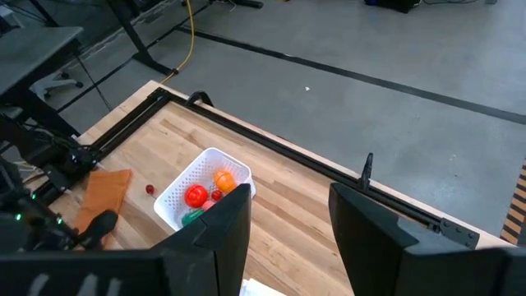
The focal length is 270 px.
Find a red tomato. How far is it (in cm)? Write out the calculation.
Position in the image: (196, 194)
Opposite edges: (188, 188), (202, 203)
Size in pixels = sqrt((202 - 188)^2 + (203 - 188)^2) = 21 px
True size ≈ 4.9 cm
Distance = focal length * true size / size in pixels = 270 * 4.9 / 21 = 63.0 cm
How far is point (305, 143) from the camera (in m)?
1.821
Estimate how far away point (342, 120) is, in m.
1.889
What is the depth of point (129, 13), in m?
3.498
